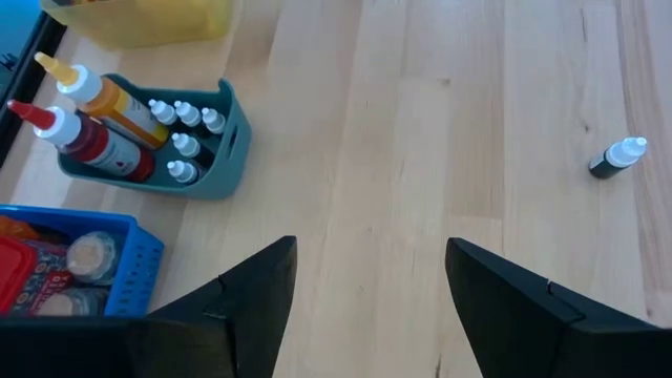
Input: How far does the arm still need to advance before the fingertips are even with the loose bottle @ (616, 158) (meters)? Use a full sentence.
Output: To be level with the loose bottle @ (616, 158), the gripper must still advance 0.138 m.
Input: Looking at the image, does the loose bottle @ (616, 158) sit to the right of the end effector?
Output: yep
